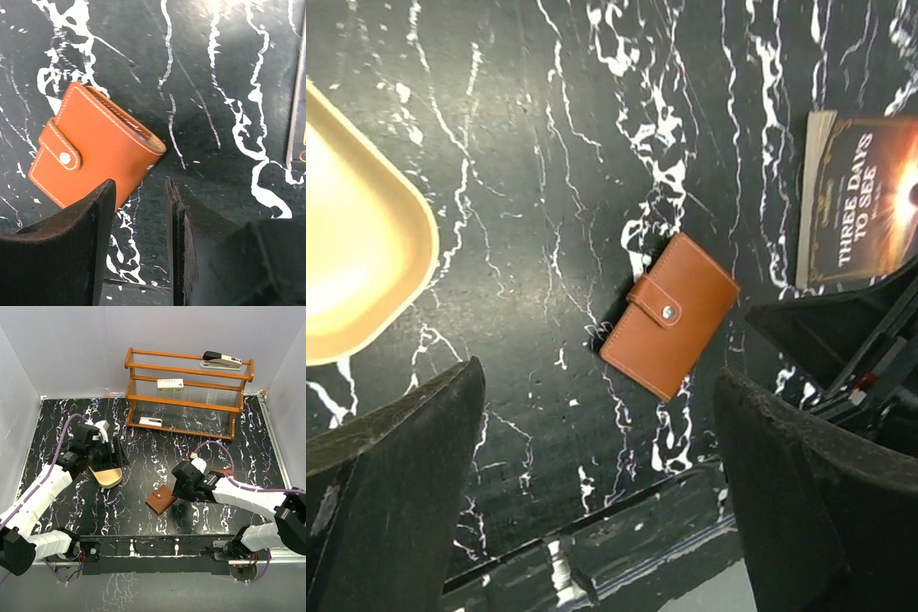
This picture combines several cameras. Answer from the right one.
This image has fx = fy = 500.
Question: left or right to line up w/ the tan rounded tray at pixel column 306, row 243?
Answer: left

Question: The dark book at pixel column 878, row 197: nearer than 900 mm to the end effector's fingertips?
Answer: yes

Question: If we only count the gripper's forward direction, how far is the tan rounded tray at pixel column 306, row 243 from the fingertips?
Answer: about 10.2 cm

